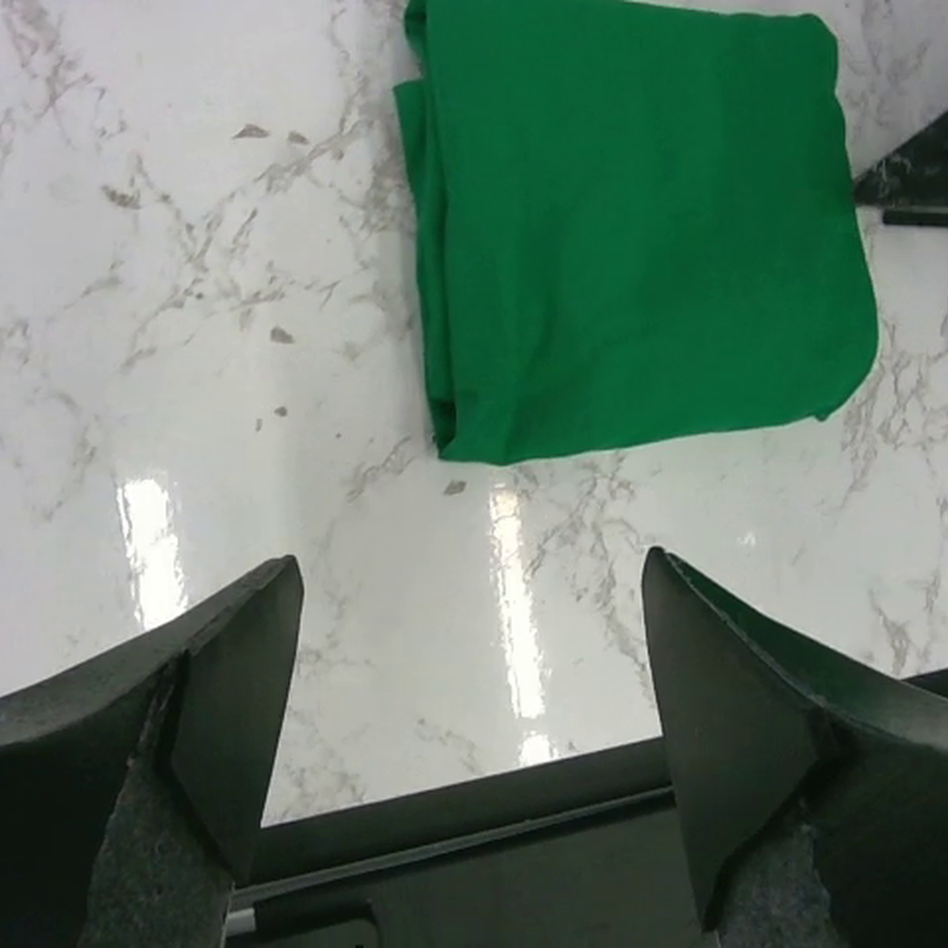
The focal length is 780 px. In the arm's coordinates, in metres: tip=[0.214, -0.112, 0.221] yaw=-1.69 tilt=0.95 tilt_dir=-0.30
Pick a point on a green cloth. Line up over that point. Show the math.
Green cloth: at (644, 271)
Going straight down, the gripper lands at: (361, 541)
Error right in the picture ≈ 0.130 m
Error up in the picture ≈ 0.126 m
Picture right, in the arm's axes = (cos(yaw), sin(yaw)) = (cos(-1.69), sin(-1.69)) = (-0.119, -0.993)
Picture up, in the arm's axes = (-sin(yaw), cos(yaw)) = (0.993, -0.119)
Move = error right × picture right + error up × picture up = 0.130 × (-0.119, -0.993) + 0.126 × (0.993, -0.119) = (0.110, -0.144) m
New position = tip + move = (0.214, -0.112) + (0.110, -0.144) = (0.324, -0.256) m
Distance to move = √(0.110² + (-0.144)²) = 0.181 m
Lined up to begin with (within 0.02 m)? 0.181 ≥ 0.02, so no
